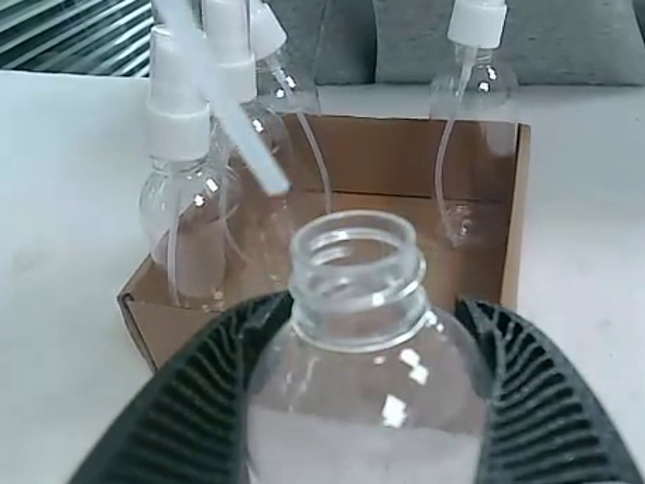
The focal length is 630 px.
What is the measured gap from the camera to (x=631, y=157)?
380mm

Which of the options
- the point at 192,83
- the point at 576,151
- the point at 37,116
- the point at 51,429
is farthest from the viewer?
the point at 37,116

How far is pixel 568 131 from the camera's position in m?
0.411

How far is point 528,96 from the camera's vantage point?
45.1cm

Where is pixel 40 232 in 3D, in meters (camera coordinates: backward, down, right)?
(-0.406, -0.006, -0.170)

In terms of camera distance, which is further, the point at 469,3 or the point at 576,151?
the point at 576,151

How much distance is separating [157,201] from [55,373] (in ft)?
0.386

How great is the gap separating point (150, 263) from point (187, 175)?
0.055m

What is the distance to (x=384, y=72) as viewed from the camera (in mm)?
443

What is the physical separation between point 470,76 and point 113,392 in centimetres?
21.2

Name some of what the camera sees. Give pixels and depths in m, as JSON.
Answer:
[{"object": "box", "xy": [374, 158], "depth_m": 0.353}]

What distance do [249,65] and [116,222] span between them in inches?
7.53

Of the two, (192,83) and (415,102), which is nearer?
(192,83)

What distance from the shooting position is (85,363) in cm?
31.0

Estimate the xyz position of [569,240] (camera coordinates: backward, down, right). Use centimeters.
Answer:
(-33.0, -0.1, 13.2)

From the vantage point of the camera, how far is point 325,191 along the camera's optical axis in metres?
0.357

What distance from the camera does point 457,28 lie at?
10.27 inches

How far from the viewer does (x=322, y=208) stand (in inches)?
13.92
